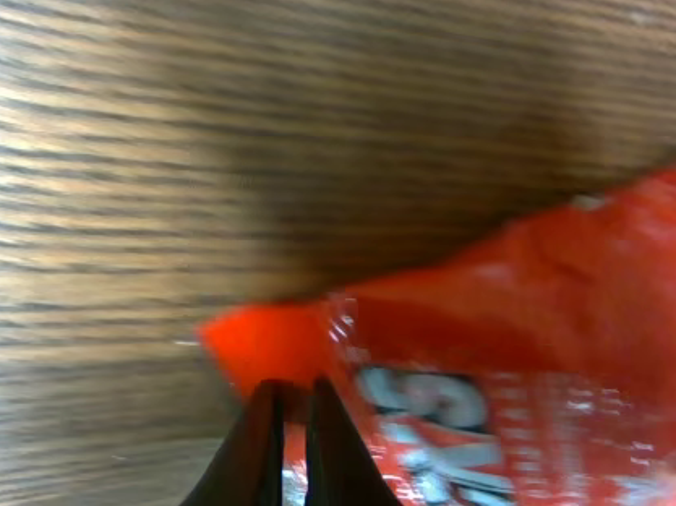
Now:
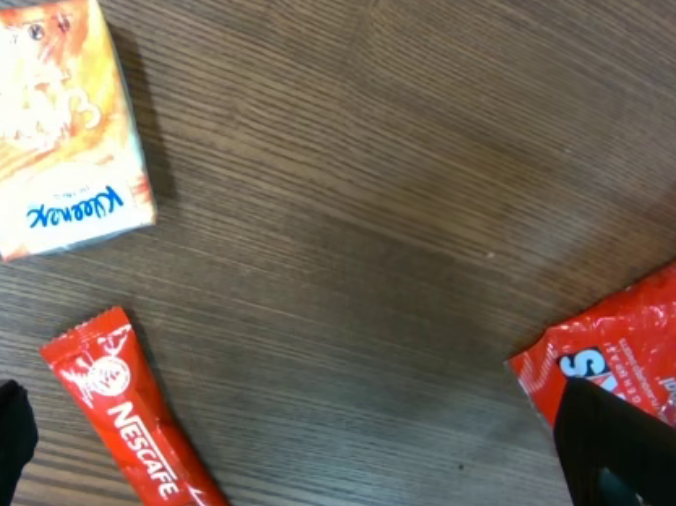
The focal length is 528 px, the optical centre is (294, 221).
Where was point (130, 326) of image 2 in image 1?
out of view
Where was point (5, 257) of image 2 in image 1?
out of view
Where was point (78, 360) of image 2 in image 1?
out of view
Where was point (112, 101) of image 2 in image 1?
out of view
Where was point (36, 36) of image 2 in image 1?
out of view
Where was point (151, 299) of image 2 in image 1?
out of view
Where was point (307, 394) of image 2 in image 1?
out of view
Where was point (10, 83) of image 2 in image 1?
out of view
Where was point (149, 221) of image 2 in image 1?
out of view
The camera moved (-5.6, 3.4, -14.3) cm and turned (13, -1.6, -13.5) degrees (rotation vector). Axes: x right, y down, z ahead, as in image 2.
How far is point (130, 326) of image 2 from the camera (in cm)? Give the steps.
Same point in image 1: out of view, so can't triangulate
Depth ~ 19.8 cm
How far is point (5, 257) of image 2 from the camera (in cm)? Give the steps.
Same point in image 1: out of view, so can't triangulate
Depth ~ 16.7 cm
